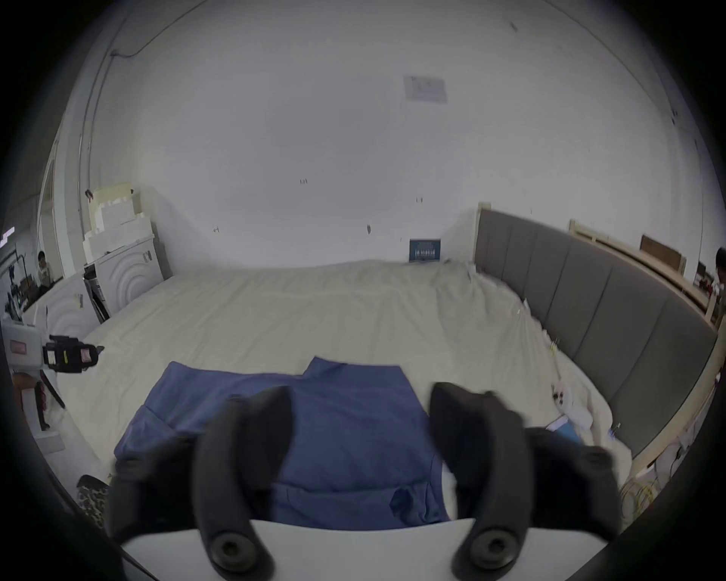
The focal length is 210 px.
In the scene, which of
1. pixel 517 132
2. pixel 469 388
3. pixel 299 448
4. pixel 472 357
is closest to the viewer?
pixel 299 448

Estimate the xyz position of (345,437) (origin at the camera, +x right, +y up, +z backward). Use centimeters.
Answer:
(-3.2, -25.8, -32.2)

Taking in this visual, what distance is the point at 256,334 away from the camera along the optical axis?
0.585 meters

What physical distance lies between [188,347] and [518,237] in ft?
3.855

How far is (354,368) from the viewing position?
0.454 metres

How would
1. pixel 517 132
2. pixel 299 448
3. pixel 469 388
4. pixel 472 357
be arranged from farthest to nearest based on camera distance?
pixel 517 132, pixel 472 357, pixel 469 388, pixel 299 448

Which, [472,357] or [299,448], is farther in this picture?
[472,357]

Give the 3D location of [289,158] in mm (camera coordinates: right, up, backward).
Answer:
(-395, 707, -967)

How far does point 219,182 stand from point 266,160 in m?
0.345

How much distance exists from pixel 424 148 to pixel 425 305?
82.0cm

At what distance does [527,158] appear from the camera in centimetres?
85.8

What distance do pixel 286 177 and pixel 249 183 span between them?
233mm

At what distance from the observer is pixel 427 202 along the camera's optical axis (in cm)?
104.7

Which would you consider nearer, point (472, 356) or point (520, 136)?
point (472, 356)

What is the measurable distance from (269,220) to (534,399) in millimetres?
1356

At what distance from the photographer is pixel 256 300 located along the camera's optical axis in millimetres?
783

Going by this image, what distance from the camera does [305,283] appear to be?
36.12 inches

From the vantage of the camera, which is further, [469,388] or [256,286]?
[256,286]

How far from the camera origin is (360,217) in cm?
110.0

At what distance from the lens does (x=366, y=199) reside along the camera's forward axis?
105.7cm

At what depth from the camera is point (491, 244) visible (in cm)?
84.0

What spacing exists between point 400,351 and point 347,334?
0.156 metres

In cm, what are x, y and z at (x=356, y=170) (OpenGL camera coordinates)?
(-3.6, 62.1, -99.2)
